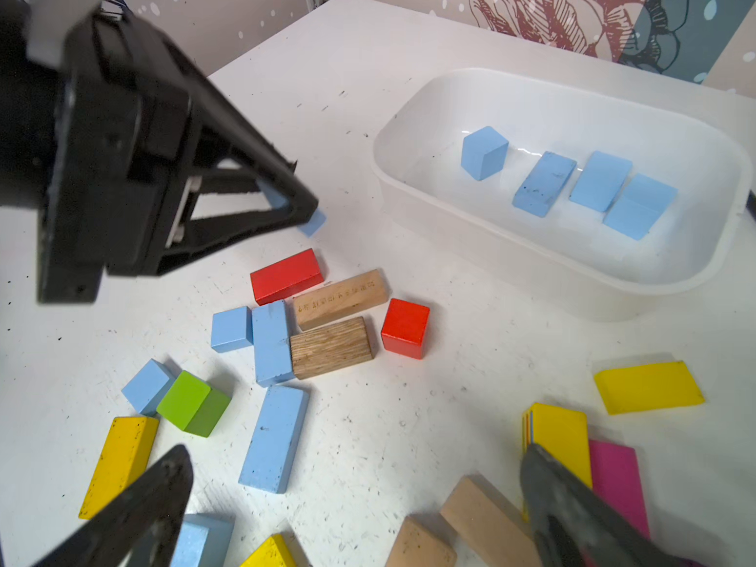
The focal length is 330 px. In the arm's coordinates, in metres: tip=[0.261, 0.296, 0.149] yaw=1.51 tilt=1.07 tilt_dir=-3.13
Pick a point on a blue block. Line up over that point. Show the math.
Blue block: pixel (269, 458)
Going straight down, the gripper lands at: (386, 492)
Offset right in the picture ≈ -0.075 m
Offset up in the picture ≈ 0.016 m
Picture right, in the arm's axes = (cos(yaw), sin(yaw)) = (cos(1.51), sin(1.51)) = (0.061, 0.998)
Picture up, in the arm's axes = (-sin(yaw), cos(yaw)) = (-0.998, 0.061)
Move = offset right · picture right + offset up · picture up = -0.075 · (0.061, 0.998) + 0.016 · (-0.998, 0.061) = (-0.021, -0.074) m
Target = tip + move = (0.261, 0.296) + (-0.021, -0.074) = (0.240, 0.222) m
Distance to move = √((-0.021)² + (-0.074)²) = 0.077 m
Already lined up (within 0.02 m)? 0.077 ≥ 0.02, so no
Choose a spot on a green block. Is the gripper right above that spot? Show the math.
Green block: pixel (191, 406)
Going straight down, the gripper lands at: (386, 492)
Offset right in the picture ≈ -0.131 m
Offset up in the picture ≈ 0.045 m
Picture right, in the arm's axes = (cos(yaw), sin(yaw)) = (cos(1.51), sin(1.51)) = (0.061, 0.998)
Picture up, in the arm's axes = (-sin(yaw), cos(yaw)) = (-0.998, 0.061)
Move = offset right · picture right + offset up · picture up = -0.131 · (0.061, 0.998) + 0.045 · (-0.998, 0.061) = (-0.053, -0.128) m
Target = tip + move = (0.261, 0.296) + (-0.053, -0.128) = (0.208, 0.168) m
Distance to move = √((-0.053)² + (-0.128)²) = 0.139 m
Lined up (within 0.02 m)? 0.139 ≥ 0.02, so no
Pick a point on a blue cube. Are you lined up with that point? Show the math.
Blue cube: pixel (484, 143)
Going straight down, the gripper lands at: (386, 492)
Offset right in the picture ≈ 0.105 m
Offset up in the picture ≈ 0.258 m
Picture right, in the arm's axes = (cos(yaw), sin(yaw)) = (cos(1.51), sin(1.51)) = (0.061, 0.998)
Picture up, in the arm's axes = (-sin(yaw), cos(yaw)) = (-0.998, 0.061)
Move = offset right · picture right + offset up · picture up = 0.105 · (0.061, 0.998) + 0.258 · (-0.998, 0.061) = (-0.251, 0.121) m
Target = tip + move = (0.261, 0.296) + (-0.251, 0.121) = (0.010, 0.417) m
Distance to move = √((-0.251)² + 0.121²) = 0.279 m
Lined up (within 0.02 m)? 0.279 ≥ 0.02, so no
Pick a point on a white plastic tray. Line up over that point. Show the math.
White plastic tray: pixel (683, 251)
Going straight down, the gripper lands at: (386, 492)
Offset right in the picture ≈ 0.218 m
Offset up in the picture ≈ 0.135 m
Picture right, in the arm's axes = (cos(yaw), sin(yaw)) = (cos(1.51), sin(1.51)) = (0.061, 0.998)
Picture up, in the arm's axes = (-sin(yaw), cos(yaw)) = (-0.998, 0.061)
Move = offset right · picture right + offset up · picture up = 0.218 · (0.061, 0.998) + 0.135 · (-0.998, 0.061) = (-0.121, 0.226) m
Target = tip + move = (0.261, 0.296) + (-0.121, 0.226) = (0.140, 0.522) m
Distance to move = √((-0.121)² + 0.226²) = 0.256 m
Already lined up (within 0.02 m)? 0.256 ≥ 0.02, so no
